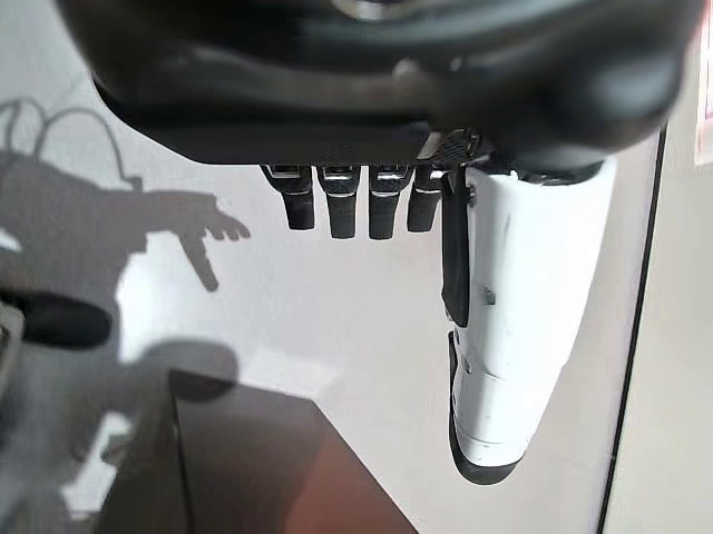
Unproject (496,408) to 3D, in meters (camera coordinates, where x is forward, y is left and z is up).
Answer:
(0.100, -0.037, -0.040)

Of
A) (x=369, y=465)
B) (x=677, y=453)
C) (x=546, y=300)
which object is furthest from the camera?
(x=677, y=453)

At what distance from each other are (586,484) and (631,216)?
3.888 feet

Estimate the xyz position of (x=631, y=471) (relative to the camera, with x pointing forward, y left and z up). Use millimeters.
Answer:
(1544, -1155, -883)

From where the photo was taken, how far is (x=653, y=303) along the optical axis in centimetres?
167.2

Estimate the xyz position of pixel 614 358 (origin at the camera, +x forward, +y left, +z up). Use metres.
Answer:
(1.583, -1.107, -0.412)

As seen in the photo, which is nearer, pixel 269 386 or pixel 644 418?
pixel 269 386

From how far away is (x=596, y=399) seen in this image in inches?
58.44

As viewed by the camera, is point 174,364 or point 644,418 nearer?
point 174,364

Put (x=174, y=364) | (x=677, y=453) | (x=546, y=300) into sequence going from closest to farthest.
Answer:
1. (x=546, y=300)
2. (x=174, y=364)
3. (x=677, y=453)

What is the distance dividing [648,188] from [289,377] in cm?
200.3

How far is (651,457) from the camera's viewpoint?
1.501 metres

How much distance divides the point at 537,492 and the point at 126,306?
1383 millimetres

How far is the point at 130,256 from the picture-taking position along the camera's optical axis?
1.850 ft

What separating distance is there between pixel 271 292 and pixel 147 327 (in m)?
0.204

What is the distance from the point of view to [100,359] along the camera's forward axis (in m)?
0.551

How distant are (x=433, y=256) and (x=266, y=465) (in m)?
0.609

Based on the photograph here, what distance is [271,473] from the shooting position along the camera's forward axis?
443 millimetres

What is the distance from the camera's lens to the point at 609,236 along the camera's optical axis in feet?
5.020

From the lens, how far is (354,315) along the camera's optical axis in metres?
0.791

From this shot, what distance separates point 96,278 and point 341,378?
479mm

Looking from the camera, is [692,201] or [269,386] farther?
[692,201]

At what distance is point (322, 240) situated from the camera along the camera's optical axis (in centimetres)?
74.0
